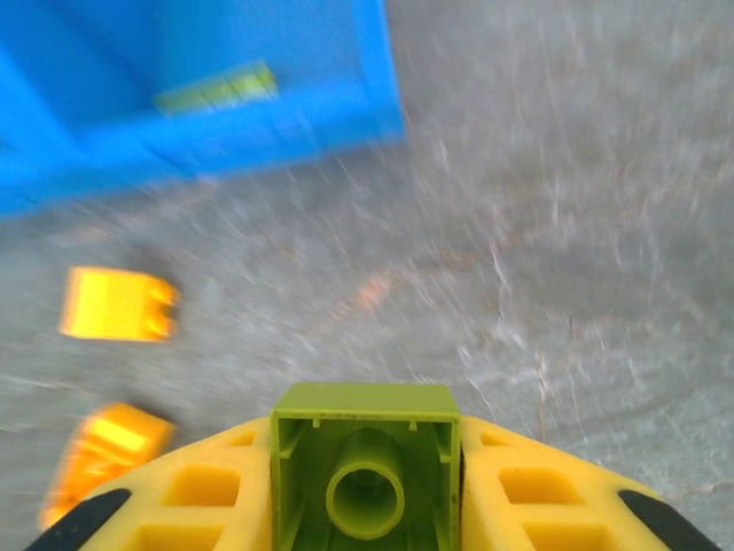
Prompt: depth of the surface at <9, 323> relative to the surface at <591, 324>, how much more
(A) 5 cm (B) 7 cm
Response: (A) 5 cm

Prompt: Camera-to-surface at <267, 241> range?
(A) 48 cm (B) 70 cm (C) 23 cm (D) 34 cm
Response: (C) 23 cm

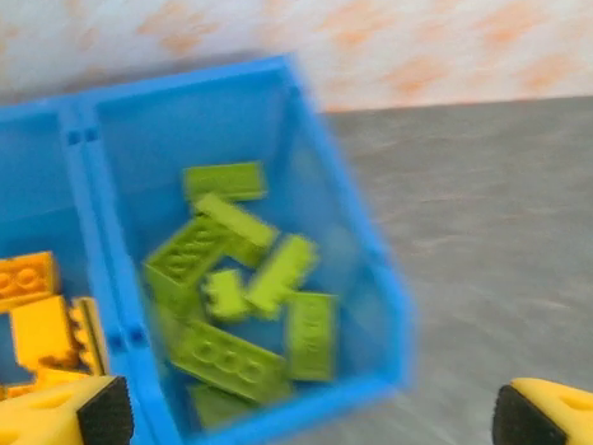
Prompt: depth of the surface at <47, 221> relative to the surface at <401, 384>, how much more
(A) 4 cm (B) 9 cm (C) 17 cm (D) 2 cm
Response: (B) 9 cm

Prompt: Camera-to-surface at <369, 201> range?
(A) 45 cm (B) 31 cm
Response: (A) 45 cm

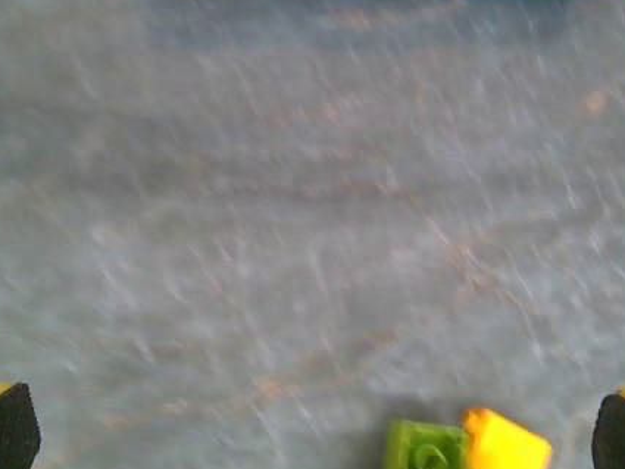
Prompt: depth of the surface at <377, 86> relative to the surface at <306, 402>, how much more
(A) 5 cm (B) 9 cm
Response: (A) 5 cm

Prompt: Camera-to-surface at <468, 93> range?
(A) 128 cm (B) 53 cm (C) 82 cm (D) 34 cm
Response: (D) 34 cm

